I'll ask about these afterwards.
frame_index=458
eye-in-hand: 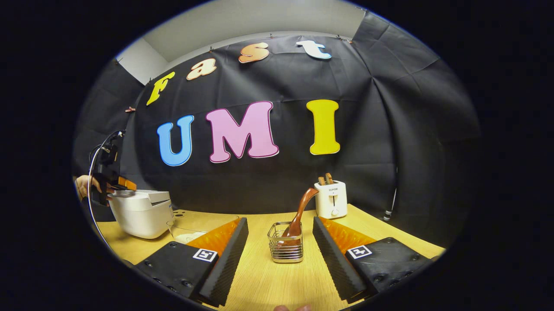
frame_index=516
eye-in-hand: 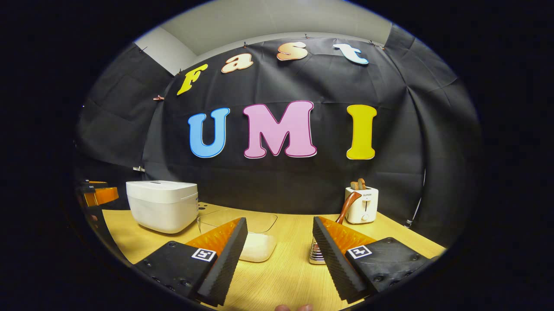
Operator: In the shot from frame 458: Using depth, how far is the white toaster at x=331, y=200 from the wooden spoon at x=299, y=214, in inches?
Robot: 10.2
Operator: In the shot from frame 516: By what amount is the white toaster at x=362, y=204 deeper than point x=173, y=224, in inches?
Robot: 6.9
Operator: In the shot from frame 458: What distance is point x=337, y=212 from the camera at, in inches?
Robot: 19.2
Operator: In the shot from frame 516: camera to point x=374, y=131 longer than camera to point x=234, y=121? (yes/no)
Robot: no
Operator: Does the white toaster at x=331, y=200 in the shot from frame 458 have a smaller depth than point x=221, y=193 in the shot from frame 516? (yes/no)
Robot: yes
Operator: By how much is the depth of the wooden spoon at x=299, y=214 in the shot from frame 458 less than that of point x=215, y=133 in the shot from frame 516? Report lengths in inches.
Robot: 15.7
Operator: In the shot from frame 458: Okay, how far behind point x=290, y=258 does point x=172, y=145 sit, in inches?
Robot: 16.1
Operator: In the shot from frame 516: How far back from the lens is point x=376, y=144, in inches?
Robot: 22.1
